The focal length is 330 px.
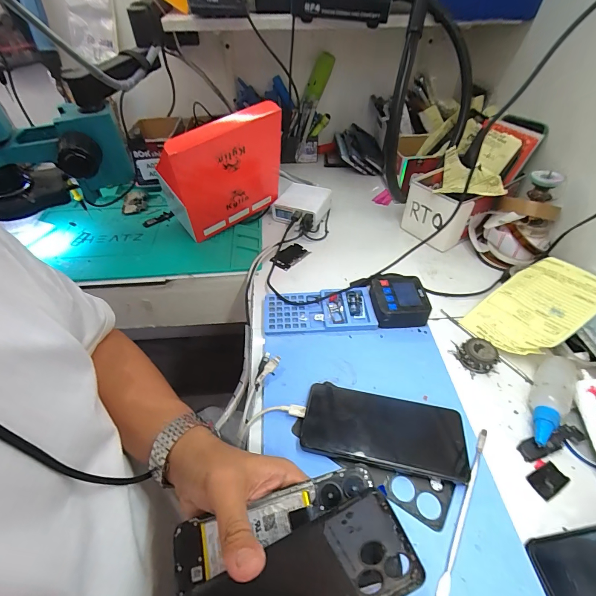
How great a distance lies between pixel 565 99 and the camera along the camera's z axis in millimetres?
496

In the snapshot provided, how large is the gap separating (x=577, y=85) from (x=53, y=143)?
74.3cm

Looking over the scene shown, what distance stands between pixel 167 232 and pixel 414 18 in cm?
49.3

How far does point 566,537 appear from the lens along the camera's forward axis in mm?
275

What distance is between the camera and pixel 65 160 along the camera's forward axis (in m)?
0.439

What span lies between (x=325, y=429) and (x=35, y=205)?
0.516 metres

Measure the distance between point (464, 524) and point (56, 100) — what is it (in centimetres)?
100.5

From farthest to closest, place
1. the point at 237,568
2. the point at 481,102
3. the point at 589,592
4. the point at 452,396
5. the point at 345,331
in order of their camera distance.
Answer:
the point at 481,102, the point at 345,331, the point at 452,396, the point at 589,592, the point at 237,568

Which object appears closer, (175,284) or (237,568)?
(237,568)

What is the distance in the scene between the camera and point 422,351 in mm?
418

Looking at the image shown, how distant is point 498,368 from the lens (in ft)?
1.335

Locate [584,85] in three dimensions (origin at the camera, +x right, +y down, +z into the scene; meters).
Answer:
(0.407, -0.301, 0.470)

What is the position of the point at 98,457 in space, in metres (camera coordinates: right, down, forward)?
(-0.162, 0.130, 0.269)

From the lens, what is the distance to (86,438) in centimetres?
26.2

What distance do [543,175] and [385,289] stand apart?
0.294m

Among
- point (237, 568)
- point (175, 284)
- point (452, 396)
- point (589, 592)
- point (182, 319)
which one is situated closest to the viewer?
point (237, 568)

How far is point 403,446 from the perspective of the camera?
0.324m

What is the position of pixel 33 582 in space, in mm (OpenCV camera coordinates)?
(-156, 169, 196)

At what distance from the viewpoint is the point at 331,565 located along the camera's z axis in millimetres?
221

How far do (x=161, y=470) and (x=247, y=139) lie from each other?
486 mm

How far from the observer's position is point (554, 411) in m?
0.344

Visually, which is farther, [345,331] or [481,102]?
[481,102]

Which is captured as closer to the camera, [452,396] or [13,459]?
[13,459]
